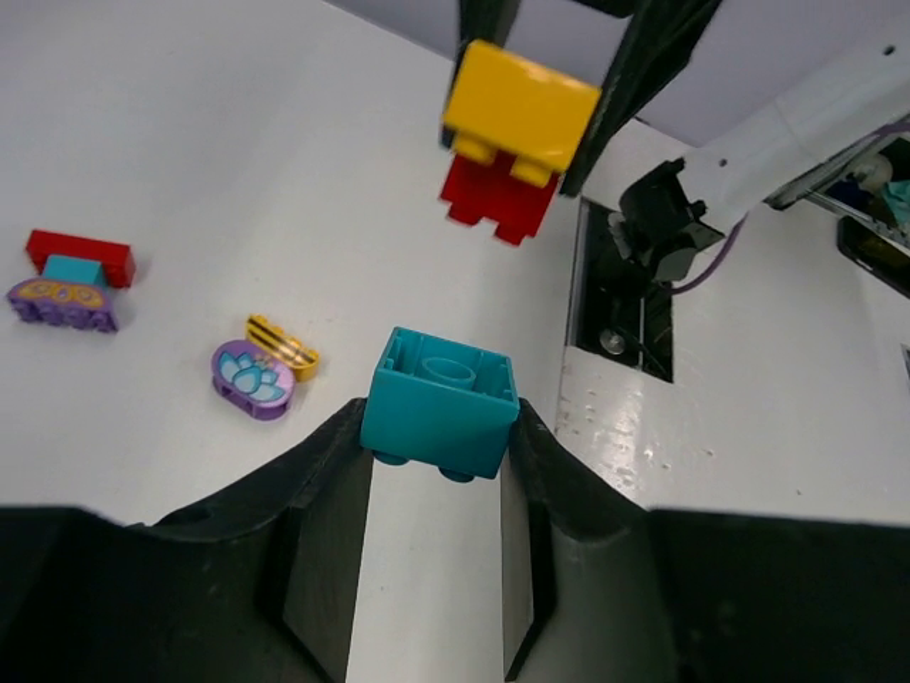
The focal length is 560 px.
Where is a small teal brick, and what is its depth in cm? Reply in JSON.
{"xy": [442, 403], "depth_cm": 11.7}
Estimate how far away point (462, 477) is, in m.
0.123
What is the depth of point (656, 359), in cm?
58.3
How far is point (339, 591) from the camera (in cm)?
10.6
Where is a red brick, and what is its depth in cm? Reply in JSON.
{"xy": [496, 204], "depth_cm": 16.8}
